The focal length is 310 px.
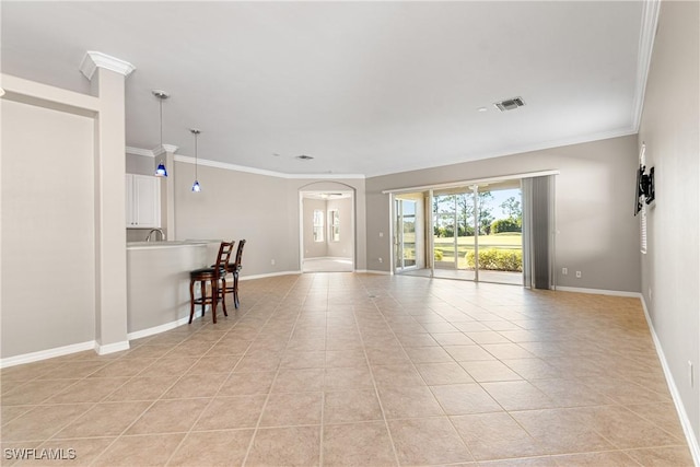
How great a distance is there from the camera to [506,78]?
345 cm

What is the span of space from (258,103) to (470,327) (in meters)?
3.92

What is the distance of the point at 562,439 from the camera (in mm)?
1699

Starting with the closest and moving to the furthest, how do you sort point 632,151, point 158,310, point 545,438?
point 545,438 → point 158,310 → point 632,151

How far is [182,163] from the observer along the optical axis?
21.4 feet

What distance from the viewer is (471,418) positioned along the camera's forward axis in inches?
75.0

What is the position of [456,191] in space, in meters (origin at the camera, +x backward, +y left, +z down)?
(-7.92, -2.76, -1.07)

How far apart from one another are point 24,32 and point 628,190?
7.94m

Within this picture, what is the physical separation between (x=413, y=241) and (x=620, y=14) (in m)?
6.87

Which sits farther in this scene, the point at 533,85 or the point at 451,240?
the point at 451,240

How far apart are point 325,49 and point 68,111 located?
8.36 ft

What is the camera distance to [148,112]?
14.3 feet

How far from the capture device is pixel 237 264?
472cm

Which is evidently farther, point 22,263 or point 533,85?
point 533,85

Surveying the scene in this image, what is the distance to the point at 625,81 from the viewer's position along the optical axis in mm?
3551

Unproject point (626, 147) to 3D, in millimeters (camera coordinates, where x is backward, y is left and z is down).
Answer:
(-5164, -4653, -1456)

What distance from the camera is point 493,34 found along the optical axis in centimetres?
269

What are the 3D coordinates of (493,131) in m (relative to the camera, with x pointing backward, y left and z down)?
(-5.27, -2.47, -1.75)

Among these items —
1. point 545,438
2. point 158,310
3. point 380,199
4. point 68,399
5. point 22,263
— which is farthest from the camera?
point 380,199

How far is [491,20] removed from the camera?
98.7 inches

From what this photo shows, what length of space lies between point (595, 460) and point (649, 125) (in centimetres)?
354

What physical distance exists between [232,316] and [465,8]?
14.2 feet

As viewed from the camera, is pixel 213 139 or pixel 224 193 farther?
pixel 224 193
